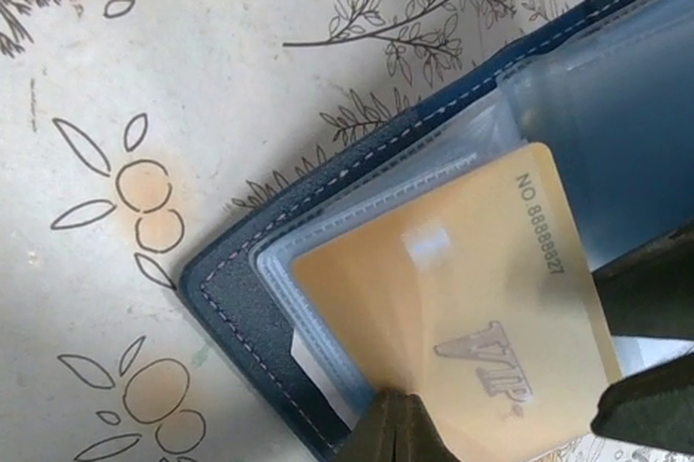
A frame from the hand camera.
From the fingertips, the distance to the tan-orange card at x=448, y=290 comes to 1.3 in.
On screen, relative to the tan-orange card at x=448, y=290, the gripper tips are lower.
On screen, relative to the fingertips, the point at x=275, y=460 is lower.
